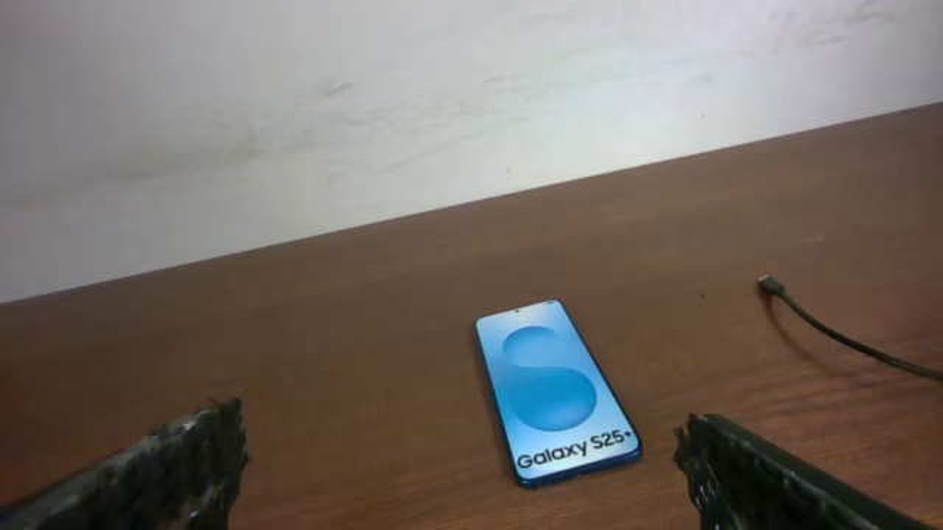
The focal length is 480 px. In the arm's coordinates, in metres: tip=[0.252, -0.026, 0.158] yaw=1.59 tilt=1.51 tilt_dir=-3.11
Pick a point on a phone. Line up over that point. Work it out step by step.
Phone: pixel (570, 435)
Going straight down, the gripper lands: below the image
Offset right in the image ≈ 0.031 m
Offset up in the image ≈ 0.131 m
Image right, in the arm's axes = (cos(yaw), sin(yaw)) = (cos(1.59), sin(1.59)) = (-0.019, 1.000)
Image up, in the arm's axes = (-sin(yaw), cos(yaw)) = (-1.000, -0.019)
Move = offset right * image right + offset up * image up = 0.031 * (-0.019, 1.000) + 0.131 * (-1.000, -0.019) = (-0.132, 0.029) m
Target = tip + move = (0.252, -0.026) + (-0.132, 0.029) = (0.120, 0.003) m
Length of the move = sqrt((-0.132)^2 + 0.029^2) = 0.135 m
Lined up before the move (within 0.02 m)? 0.135 >= 0.02, so no
